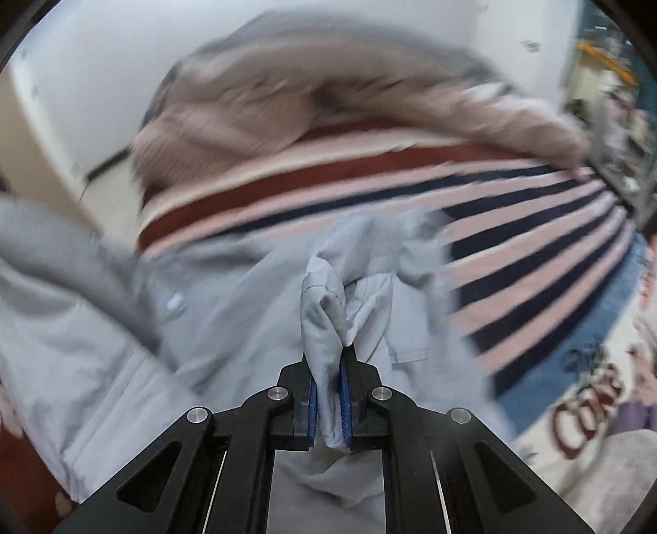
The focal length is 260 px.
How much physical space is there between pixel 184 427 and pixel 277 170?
445mm

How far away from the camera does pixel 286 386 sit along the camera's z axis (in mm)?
87

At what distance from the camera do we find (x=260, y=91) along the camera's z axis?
0.391 meters

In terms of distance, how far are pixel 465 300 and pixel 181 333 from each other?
0.354 metres

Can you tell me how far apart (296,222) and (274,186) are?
97 millimetres

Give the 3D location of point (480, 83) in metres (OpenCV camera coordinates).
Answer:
(0.406, -0.496, 0.467)

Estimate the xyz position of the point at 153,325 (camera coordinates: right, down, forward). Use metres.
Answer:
(-0.223, 0.072, 0.267)

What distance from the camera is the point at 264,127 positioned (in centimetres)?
44.7

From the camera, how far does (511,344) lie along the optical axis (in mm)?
259

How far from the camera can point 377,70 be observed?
0.429m

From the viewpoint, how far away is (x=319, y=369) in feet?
0.311

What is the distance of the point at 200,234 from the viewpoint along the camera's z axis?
36.2cm

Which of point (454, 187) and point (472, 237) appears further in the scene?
point (454, 187)

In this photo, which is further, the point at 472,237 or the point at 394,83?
the point at 394,83

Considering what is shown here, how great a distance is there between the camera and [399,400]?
2.95 inches

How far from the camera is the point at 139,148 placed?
367mm

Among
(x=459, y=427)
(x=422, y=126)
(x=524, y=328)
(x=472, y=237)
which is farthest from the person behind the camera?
(x=422, y=126)

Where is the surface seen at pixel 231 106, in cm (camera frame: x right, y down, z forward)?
(-18.0, -30.4, 39.4)

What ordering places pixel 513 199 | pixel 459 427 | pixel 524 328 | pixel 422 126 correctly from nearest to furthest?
1. pixel 459 427
2. pixel 524 328
3. pixel 513 199
4. pixel 422 126

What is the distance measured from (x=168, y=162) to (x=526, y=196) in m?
0.742

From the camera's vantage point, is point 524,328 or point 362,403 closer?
point 362,403

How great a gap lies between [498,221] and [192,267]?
0.495 m

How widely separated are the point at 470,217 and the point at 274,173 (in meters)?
0.349
